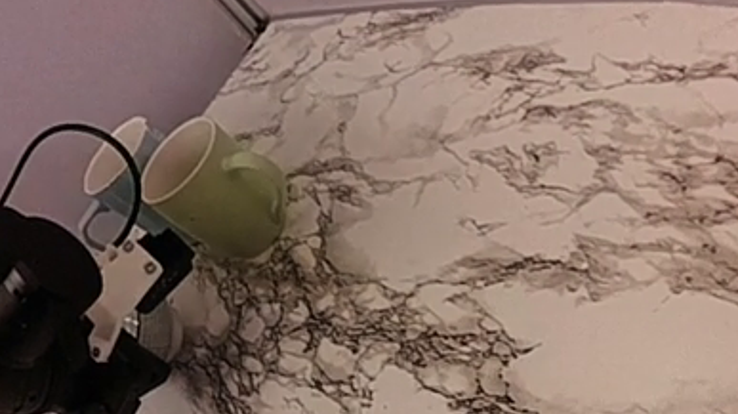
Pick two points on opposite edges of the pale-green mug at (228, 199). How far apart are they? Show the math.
True size ≈ 12.3 cm
Edge pixels: (161, 145), (277, 238)
Apparent size = √((277 − 161)² + (238 − 145)²) = 149 px
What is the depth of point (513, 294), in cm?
37.7
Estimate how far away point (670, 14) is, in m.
0.417
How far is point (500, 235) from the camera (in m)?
0.405
